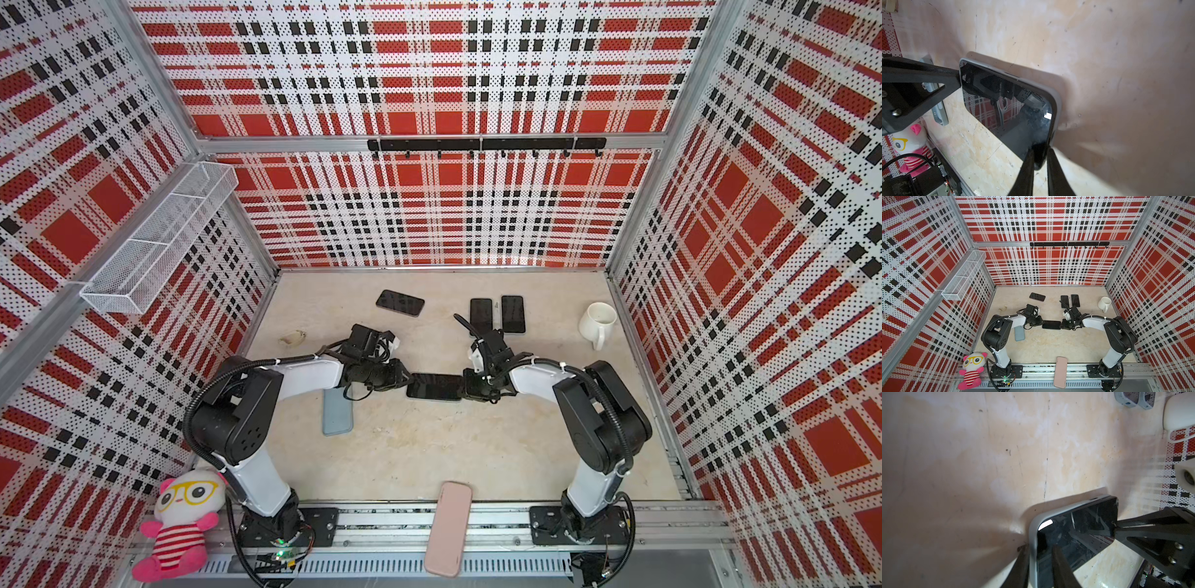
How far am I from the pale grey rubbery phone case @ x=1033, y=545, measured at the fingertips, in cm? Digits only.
0.9
